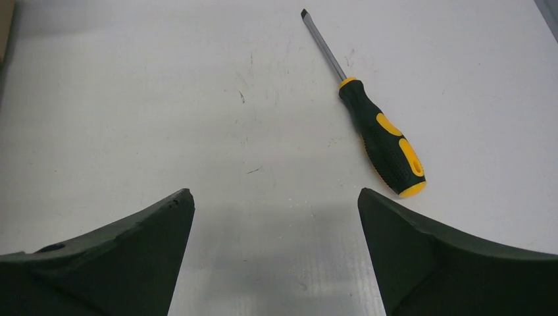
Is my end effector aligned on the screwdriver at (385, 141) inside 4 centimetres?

no

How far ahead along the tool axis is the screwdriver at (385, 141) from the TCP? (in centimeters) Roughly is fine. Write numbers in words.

five centimetres

